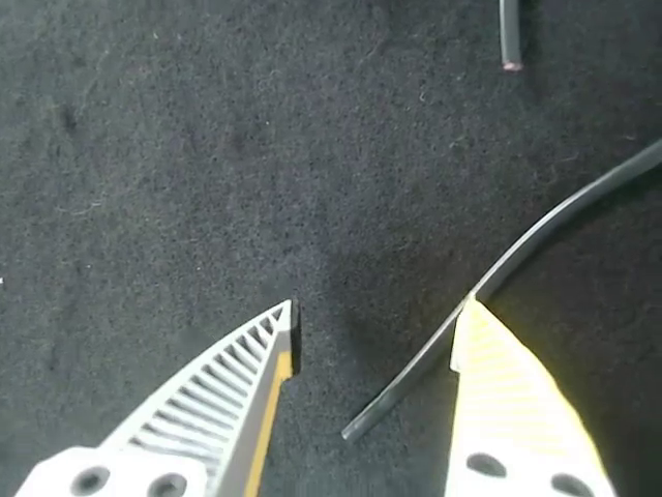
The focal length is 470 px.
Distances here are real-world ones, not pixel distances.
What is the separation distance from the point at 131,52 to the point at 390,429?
0.460 ft

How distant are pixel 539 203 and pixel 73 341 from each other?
0.15m

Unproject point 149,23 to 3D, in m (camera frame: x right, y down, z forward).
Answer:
(-0.055, -0.070, 0.150)

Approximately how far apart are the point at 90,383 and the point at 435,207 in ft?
0.42

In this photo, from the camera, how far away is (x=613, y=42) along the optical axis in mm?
115

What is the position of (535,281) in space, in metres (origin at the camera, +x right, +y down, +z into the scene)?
(0.055, 0.010, 0.120)

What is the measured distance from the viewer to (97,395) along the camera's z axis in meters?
0.16

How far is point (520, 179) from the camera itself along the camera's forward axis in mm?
121

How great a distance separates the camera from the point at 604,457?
0.12 m

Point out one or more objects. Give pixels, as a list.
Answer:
- black cable (559,211)

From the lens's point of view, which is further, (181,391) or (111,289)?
(111,289)

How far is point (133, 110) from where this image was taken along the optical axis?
0.500 feet

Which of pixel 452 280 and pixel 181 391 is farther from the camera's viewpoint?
pixel 452 280

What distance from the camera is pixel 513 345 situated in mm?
96

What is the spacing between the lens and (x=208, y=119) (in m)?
0.14

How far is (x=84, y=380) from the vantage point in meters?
0.16

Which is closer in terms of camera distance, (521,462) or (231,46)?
(521,462)

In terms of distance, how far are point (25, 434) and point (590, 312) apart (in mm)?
186
